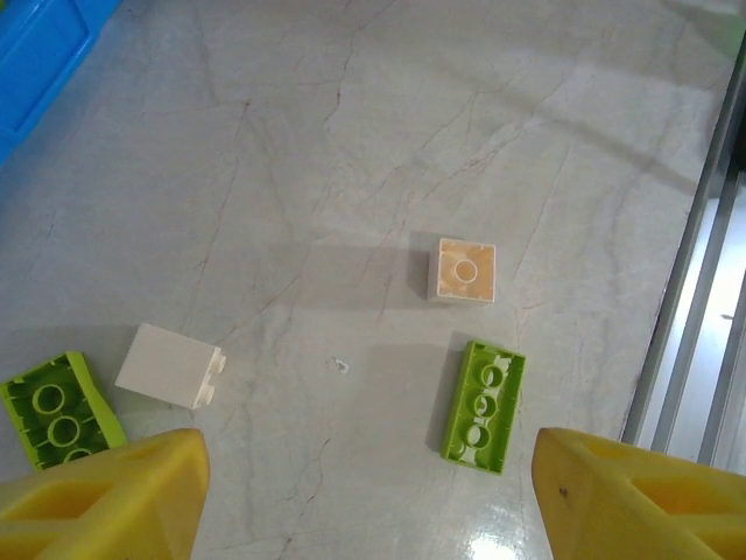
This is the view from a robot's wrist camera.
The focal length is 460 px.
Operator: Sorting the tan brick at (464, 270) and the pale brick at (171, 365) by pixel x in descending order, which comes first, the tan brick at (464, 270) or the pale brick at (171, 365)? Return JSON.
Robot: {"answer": "the tan brick"}
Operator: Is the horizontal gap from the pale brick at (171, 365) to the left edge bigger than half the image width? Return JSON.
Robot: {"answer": "no"}
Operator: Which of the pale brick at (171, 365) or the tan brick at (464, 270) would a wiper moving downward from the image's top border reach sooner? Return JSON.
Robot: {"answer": "the tan brick"}
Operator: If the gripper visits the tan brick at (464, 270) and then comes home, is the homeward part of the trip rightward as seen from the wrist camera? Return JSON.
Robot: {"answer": "no"}
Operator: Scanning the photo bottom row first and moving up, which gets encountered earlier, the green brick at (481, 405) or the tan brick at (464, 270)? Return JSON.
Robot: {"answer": "the green brick"}
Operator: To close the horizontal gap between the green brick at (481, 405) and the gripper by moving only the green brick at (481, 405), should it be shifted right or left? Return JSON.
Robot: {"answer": "left"}
